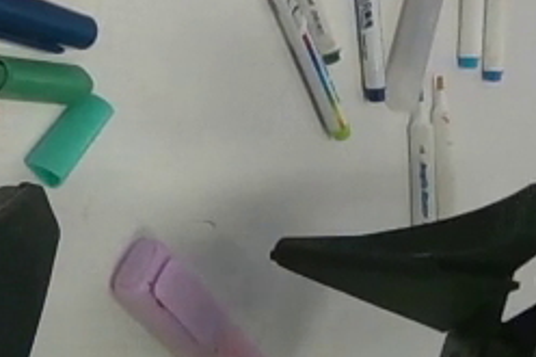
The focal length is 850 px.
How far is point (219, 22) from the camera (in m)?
0.327
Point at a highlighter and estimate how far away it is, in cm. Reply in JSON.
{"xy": [161, 293], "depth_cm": 28.5}
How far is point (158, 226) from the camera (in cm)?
30.6
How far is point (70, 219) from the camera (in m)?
0.270
